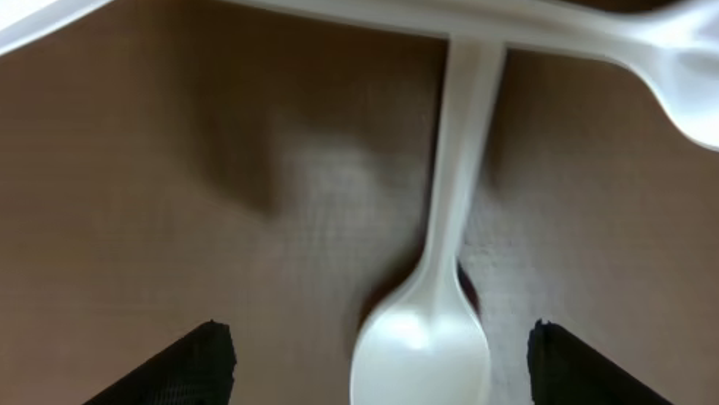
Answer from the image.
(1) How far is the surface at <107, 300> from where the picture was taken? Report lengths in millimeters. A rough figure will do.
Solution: 138 mm
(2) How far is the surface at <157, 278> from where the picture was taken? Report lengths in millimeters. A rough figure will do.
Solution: 133 mm
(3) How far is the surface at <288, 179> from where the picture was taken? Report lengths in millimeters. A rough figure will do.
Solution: 116 mm
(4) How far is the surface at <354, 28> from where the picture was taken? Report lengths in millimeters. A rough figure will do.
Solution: 99 mm
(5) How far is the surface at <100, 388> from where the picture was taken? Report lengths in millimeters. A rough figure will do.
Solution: 155 mm
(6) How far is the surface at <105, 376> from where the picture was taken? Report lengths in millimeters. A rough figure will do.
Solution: 152 mm
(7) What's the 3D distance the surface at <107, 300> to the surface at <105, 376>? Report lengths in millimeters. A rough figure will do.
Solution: 31 mm
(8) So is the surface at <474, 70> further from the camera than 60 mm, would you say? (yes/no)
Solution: yes
